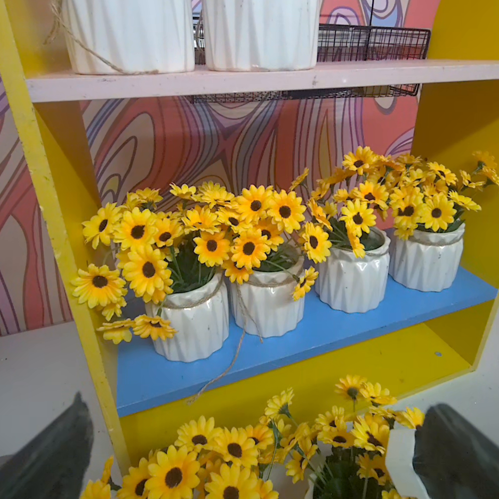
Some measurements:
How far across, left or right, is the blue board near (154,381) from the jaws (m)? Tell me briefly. 0.101 m to the left or so.
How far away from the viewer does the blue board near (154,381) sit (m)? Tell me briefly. Around 0.338 m.
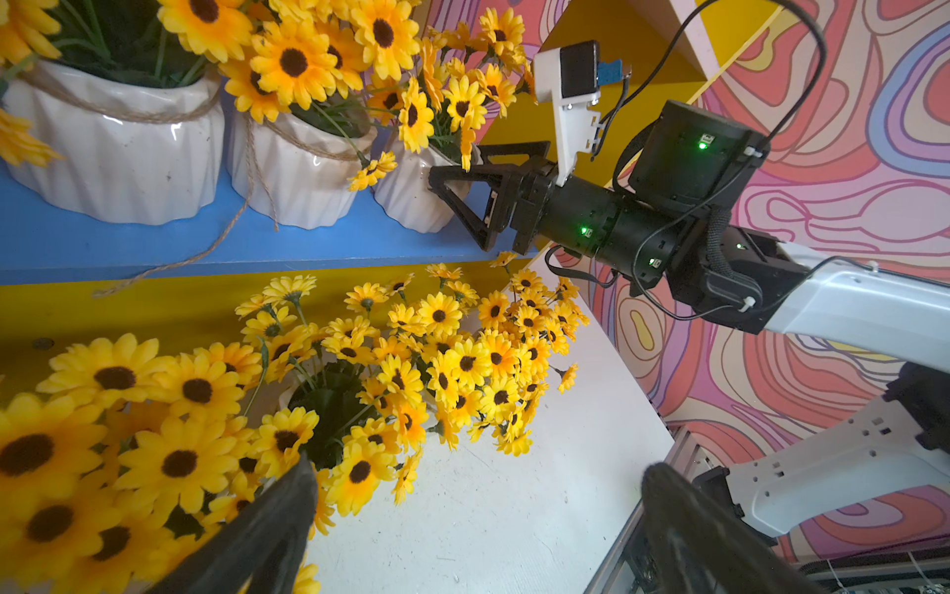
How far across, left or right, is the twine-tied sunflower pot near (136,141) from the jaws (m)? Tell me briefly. 0.165 m to the left or so.
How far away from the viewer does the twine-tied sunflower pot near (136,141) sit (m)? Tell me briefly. Around 0.160 m.
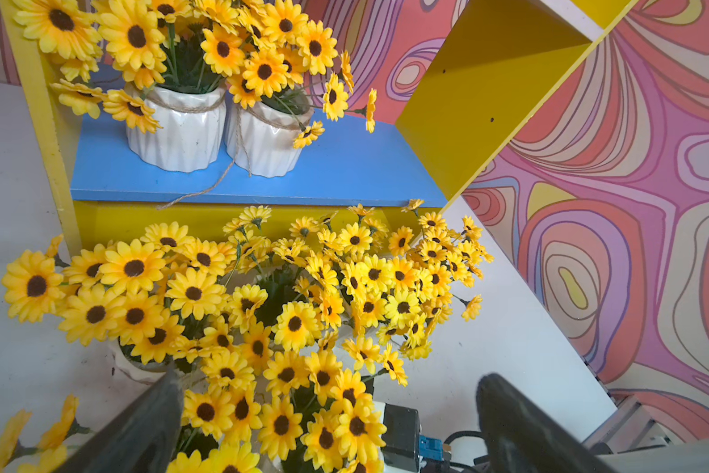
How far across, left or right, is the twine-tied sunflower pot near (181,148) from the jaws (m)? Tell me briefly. 0.139 m to the left or so.
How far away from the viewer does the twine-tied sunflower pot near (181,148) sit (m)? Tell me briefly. Around 0.285 m.
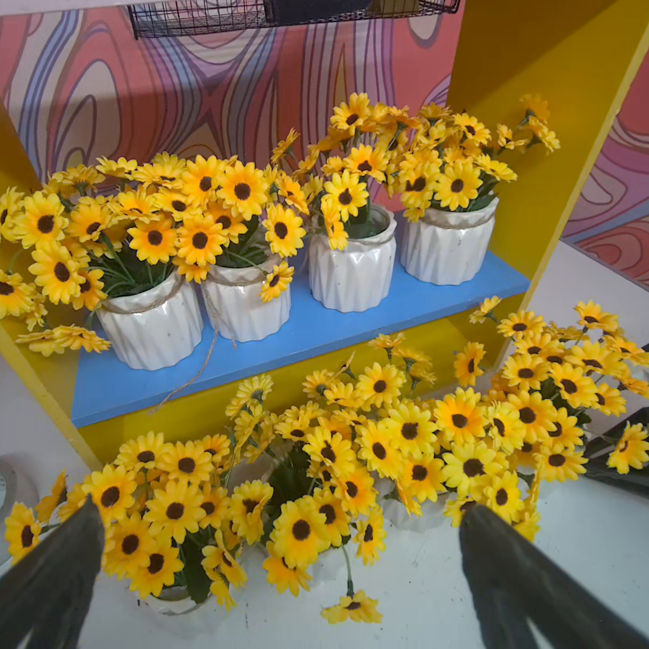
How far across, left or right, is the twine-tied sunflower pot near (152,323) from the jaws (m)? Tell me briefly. 0.109 m to the left or so.
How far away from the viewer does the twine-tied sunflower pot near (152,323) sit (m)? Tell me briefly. Around 0.313 m.
